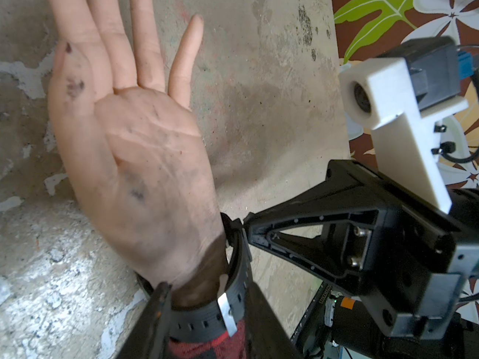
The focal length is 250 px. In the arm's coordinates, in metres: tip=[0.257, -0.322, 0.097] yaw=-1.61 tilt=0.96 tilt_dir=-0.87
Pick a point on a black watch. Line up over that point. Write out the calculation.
Black watch: at (201, 324)
Where the gripper would land: (109, 256)
Offset right in the picture: about 0.026 m
Offset up in the picture: about -0.028 m
Picture right, in the arm's axes = (cos(yaw), sin(yaw)) = (cos(-1.61), sin(-1.61)) = (-0.039, -0.999)
Picture up, in the arm's axes = (-sin(yaw), cos(yaw)) = (0.999, -0.039)
Move = offset right * picture right + offset up * picture up = 0.026 * (-0.039, -0.999) + (-0.028) * (0.999, -0.039) = (-0.029, -0.025) m
Target = tip + move = (0.257, -0.322) + (-0.029, -0.025) = (0.228, -0.347) m
Length of the move = sqrt((-0.029)^2 + (-0.025)^2) = 0.038 m
Lined up before the move (within 0.02 m)? 0.038 >= 0.02, so no
